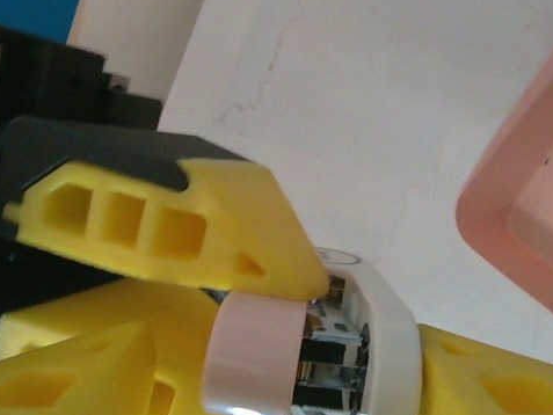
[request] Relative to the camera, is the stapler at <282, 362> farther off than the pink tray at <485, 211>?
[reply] no
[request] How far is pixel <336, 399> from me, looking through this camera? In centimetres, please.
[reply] Maybe 8.2 centimetres.
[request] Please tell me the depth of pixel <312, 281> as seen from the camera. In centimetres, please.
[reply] Approximately 9.3 centimetres.
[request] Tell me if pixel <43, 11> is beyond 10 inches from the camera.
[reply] yes
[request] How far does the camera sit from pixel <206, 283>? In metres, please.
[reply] The camera is 0.091 metres from pixel <206, 283>.
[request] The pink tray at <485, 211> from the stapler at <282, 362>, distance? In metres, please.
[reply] They're about 0.196 metres apart.
